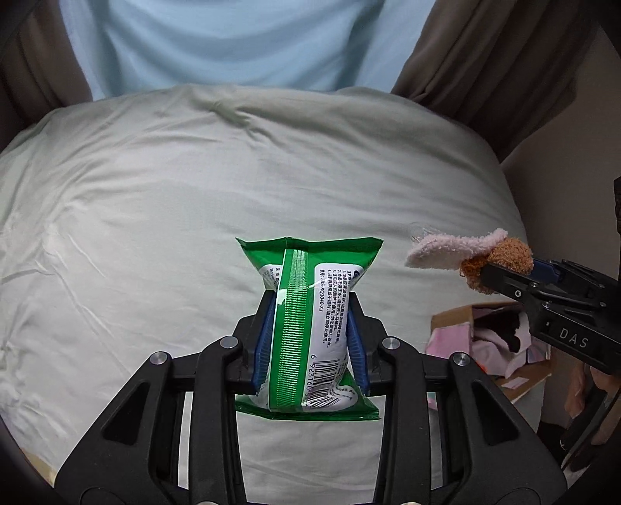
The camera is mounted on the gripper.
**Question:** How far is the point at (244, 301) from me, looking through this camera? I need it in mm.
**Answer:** I'd say 323 mm.

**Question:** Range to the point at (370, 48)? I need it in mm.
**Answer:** Close to 564 mm.

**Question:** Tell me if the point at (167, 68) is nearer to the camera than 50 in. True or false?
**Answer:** True.

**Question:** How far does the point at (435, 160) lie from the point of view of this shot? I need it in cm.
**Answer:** Somewhere near 50.3 cm.

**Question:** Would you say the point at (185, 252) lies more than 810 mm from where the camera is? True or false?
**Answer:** False.

